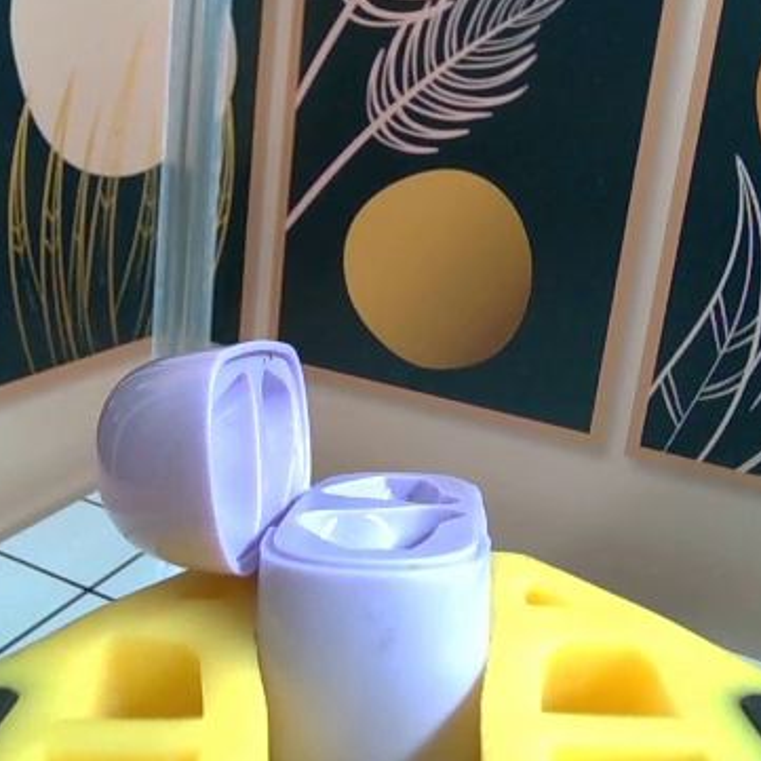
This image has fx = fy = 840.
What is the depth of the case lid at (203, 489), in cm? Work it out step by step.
Real size ≈ 1.9 cm
Endpoints: (203, 353), (203, 570)
Size in the image = 570 - 353 = 217 px
Depth = focal length × real size / size in the image = 840 × 1.9 / 217 = 7.4 cm
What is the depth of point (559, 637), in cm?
7.2
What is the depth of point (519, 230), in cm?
70.6
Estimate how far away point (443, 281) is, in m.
0.742
